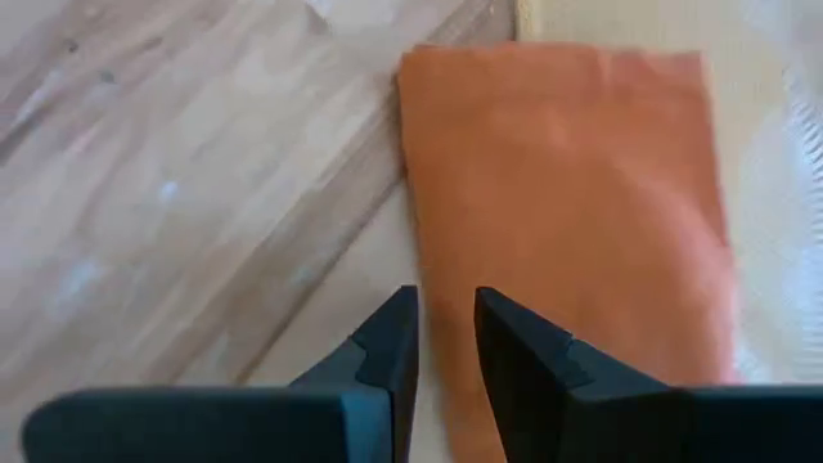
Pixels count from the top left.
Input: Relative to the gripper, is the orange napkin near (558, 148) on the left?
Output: No.
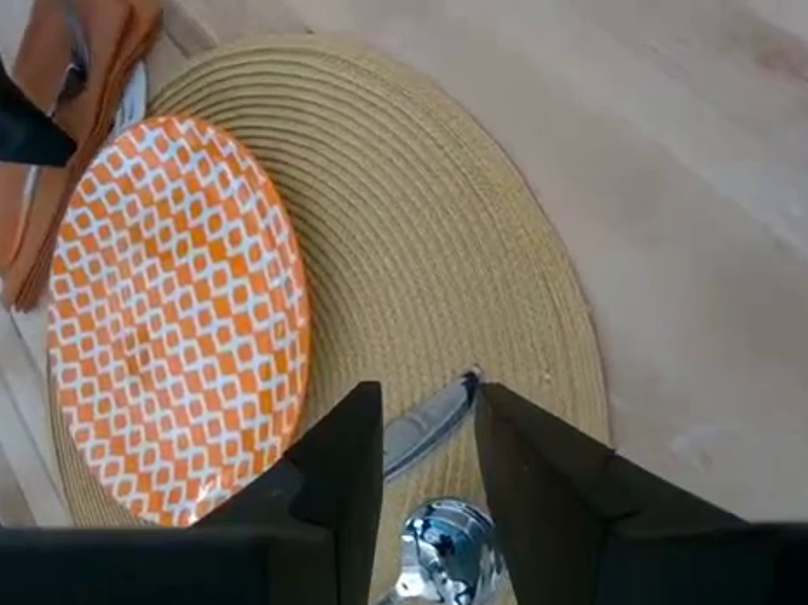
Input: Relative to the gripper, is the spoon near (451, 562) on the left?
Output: No.
